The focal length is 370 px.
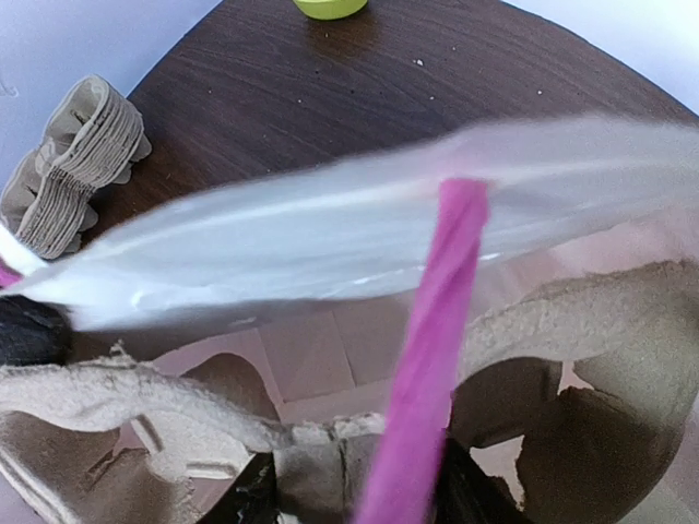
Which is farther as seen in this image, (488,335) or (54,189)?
(54,189)

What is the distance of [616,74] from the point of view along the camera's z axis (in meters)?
0.336

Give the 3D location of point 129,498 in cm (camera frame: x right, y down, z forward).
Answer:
(-7.5, 8.0, 9.0)

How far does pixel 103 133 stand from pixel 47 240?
0.458 feet

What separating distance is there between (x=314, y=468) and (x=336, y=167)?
317 millimetres

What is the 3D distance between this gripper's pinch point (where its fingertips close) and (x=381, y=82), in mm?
377

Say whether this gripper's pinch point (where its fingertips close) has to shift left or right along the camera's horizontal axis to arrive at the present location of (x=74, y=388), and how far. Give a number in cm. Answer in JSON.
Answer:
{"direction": "left", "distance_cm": 6.0}

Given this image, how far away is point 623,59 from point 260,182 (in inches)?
18.88

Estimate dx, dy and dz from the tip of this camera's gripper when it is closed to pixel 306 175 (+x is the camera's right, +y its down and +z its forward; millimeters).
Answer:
(-49, -138, 265)

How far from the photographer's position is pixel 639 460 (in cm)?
8.0

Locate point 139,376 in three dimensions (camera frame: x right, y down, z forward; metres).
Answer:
(-0.044, 0.024, 0.065)

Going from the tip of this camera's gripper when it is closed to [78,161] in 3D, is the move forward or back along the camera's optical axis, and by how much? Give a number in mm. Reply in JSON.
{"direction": "forward", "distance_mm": 208}

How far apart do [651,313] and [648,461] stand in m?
0.056

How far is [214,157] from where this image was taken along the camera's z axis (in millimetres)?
382

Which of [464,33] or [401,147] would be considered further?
[464,33]

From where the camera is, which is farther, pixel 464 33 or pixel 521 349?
pixel 464 33

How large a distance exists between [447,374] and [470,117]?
0.341 meters

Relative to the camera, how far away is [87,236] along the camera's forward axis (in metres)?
0.388

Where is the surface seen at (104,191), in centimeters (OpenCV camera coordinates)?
(-32.6, -8.8, 40.2)

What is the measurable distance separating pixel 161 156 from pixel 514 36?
45.7 cm

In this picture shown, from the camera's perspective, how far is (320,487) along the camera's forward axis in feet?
0.216

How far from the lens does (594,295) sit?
63mm

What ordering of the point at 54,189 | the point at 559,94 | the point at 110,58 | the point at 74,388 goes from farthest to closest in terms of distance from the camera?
the point at 110,58 → the point at 559,94 → the point at 54,189 → the point at 74,388

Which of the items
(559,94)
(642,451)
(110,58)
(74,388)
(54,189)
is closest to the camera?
(74,388)

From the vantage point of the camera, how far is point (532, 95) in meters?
0.344

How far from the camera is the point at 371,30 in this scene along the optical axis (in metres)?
0.400

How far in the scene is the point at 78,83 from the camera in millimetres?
313
